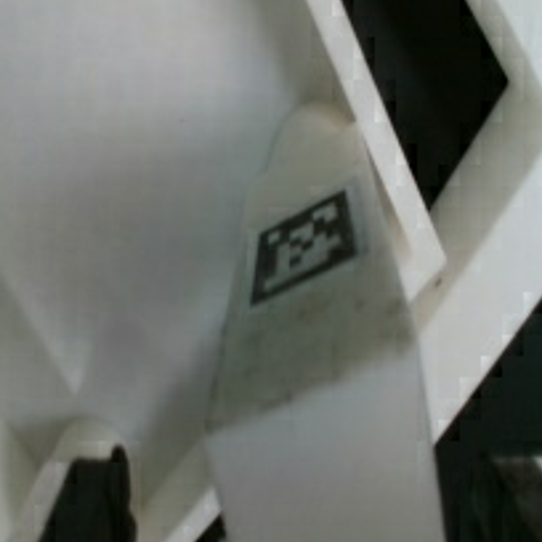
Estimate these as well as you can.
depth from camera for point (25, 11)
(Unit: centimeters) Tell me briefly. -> Maybe 13.4 cm.
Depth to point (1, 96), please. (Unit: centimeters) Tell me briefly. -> Looks like 14.1 cm.
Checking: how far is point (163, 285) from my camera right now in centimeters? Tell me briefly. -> It's 15.4 cm away.
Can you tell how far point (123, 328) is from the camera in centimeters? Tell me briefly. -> Maybe 15.9 cm.
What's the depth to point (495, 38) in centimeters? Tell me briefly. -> 12.1 cm, roughly.
